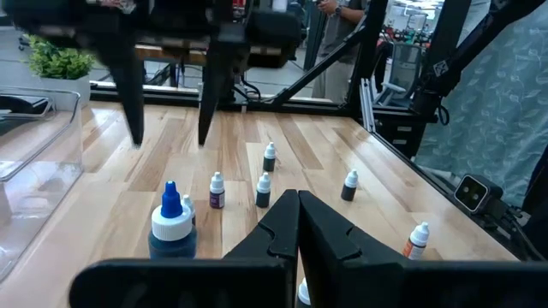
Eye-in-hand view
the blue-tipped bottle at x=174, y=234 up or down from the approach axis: down
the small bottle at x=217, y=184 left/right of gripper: left
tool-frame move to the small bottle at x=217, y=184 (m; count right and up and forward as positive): [-0.085, -0.096, 0.220]
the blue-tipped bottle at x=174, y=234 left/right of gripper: left
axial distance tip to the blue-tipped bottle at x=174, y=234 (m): 0.066
